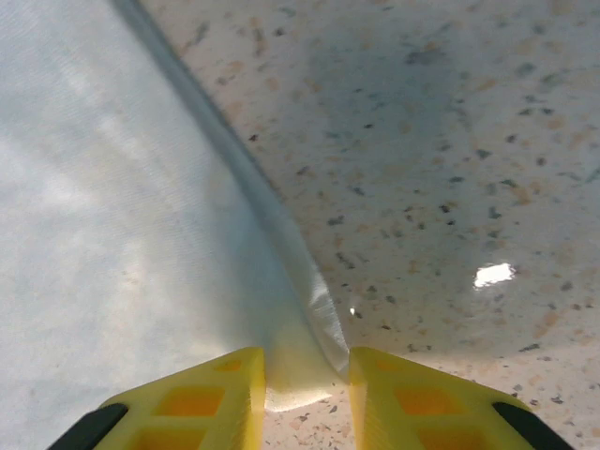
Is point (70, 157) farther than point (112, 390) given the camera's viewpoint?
No

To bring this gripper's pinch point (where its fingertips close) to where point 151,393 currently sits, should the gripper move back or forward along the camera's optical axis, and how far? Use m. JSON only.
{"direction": "back", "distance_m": 0.025}

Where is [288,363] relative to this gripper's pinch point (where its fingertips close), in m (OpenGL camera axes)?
(-0.005, -0.003, -0.010)

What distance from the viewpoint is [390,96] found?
74 mm

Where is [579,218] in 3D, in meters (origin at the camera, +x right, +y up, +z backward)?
(0.058, 0.002, -0.076)

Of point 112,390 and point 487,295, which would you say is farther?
point 112,390

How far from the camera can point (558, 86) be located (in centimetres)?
6.8

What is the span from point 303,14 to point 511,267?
70 millimetres

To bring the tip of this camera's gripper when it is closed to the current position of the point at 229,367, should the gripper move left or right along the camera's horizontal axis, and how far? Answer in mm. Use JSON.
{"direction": "left", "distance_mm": 17}

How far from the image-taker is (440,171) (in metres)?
0.078

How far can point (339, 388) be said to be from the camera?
0.104 m

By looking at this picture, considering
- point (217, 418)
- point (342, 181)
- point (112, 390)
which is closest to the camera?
point (217, 418)

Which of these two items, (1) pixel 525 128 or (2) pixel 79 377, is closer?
(1) pixel 525 128

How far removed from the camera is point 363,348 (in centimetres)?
8.8

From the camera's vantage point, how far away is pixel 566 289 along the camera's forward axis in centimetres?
8.2

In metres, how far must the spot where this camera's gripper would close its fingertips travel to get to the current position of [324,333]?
0.010

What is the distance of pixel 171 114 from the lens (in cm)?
8.4

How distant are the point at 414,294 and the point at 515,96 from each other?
1.89 inches

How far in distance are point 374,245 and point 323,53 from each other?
4.3 cm

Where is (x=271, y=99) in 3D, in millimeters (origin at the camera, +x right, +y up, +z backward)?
(-6, 28, -79)

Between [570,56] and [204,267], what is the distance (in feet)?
0.299

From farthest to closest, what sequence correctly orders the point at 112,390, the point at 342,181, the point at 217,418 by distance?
the point at 112,390 > the point at 342,181 > the point at 217,418

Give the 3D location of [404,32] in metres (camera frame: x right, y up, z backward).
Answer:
(0.020, 0.038, -0.070)

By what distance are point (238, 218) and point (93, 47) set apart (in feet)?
0.165

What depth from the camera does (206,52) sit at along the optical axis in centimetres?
7.8

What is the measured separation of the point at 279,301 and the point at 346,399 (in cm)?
3.6

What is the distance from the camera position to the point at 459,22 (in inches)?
2.66
